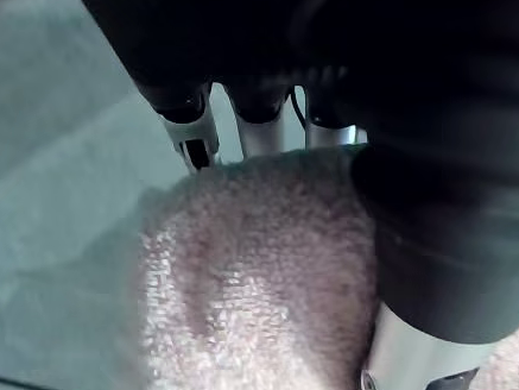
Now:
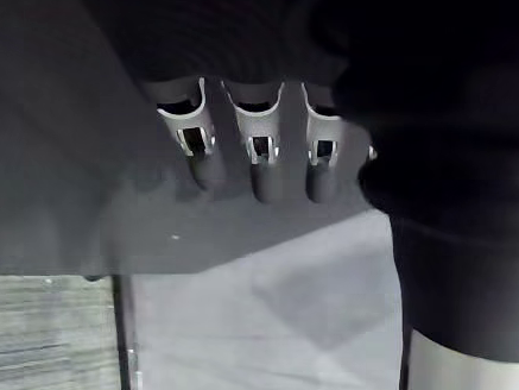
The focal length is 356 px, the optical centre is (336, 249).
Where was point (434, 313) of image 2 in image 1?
on the gripper
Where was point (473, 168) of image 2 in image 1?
on the gripper
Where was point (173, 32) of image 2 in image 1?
on the gripper
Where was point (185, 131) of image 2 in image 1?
on the gripper
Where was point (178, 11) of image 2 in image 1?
on the gripper
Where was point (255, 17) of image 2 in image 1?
on the gripper
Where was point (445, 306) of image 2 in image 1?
on the gripper
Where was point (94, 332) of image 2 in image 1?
out of view
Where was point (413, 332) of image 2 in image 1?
on the gripper
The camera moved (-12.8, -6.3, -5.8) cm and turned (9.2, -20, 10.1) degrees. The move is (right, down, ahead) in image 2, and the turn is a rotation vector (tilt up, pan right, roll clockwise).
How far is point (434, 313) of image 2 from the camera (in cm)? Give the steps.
In image 1: it moves with the camera, so can't triangulate
Estimated depth ≈ 7.5 cm
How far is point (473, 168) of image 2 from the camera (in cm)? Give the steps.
In image 1: it moves with the camera, so can't triangulate
Estimated depth ≈ 5.8 cm
